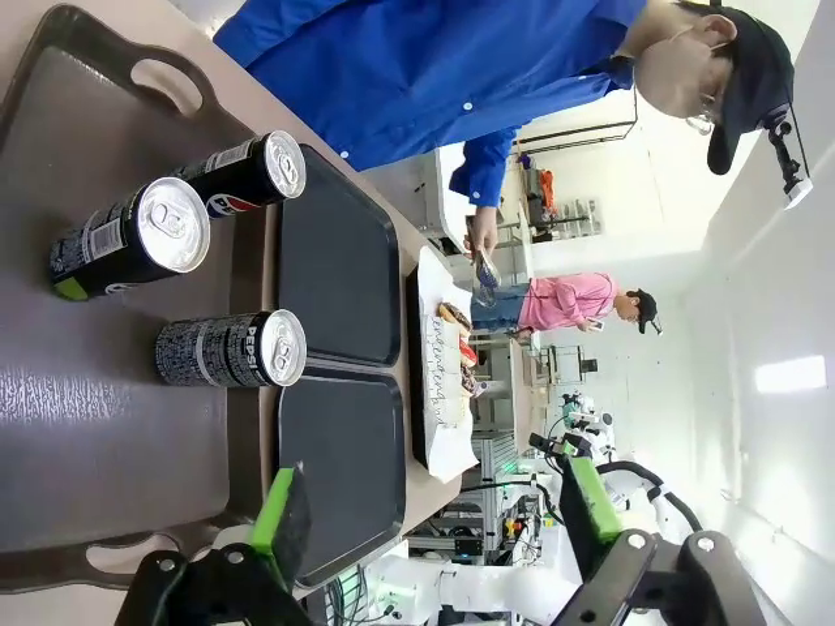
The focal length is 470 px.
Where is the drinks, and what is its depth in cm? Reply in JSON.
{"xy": [232, 351], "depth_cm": 29.1}
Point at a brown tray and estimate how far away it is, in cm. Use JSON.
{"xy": [91, 432], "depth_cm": 26.7}
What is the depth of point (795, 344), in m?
2.803
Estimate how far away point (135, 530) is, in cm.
28.4
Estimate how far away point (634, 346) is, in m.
4.551
